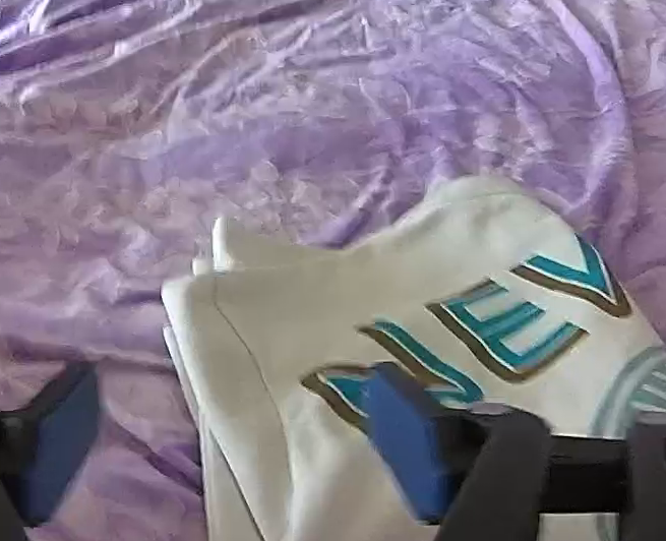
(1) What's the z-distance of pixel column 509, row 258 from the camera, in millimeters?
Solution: 466
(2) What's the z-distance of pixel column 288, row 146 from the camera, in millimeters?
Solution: 649
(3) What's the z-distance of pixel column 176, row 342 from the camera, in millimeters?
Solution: 383
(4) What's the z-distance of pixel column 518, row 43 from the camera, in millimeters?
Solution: 806
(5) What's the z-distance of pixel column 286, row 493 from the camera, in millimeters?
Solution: 318
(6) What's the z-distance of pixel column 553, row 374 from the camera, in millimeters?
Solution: 374
